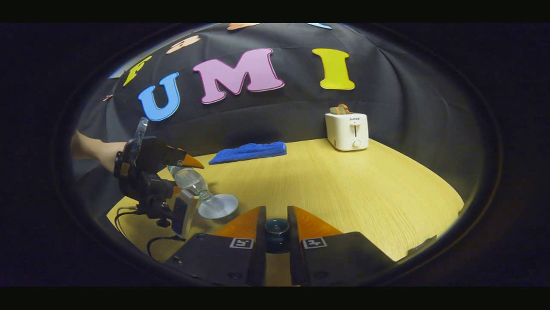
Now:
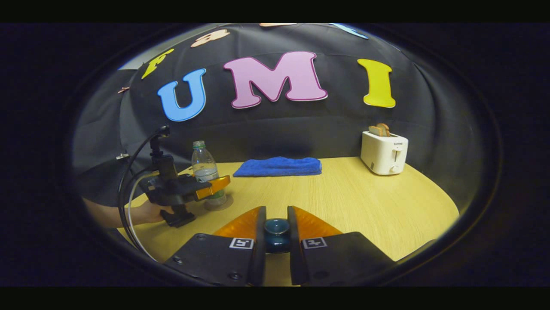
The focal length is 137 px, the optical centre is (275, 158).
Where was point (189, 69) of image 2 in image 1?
[164, 74]
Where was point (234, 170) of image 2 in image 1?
[210, 159]
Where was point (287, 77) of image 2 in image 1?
[246, 72]
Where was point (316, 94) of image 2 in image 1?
[274, 84]
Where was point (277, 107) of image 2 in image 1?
[241, 99]
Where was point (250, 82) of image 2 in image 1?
[215, 80]
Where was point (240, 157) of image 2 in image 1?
[215, 148]
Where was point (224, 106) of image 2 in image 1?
[195, 103]
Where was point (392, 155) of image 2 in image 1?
[350, 130]
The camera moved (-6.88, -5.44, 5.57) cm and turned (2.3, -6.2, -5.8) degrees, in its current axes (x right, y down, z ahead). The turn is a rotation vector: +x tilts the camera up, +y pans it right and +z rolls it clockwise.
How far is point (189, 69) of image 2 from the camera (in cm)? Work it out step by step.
In image 1: (164, 74)
Lens distortion: too large to triangulate
Depth by eye ≈ 42.7 cm
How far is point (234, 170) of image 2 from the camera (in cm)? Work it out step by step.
In image 1: (210, 159)
Lens distortion: too large to triangulate
Depth by eye ≈ 58.6 cm
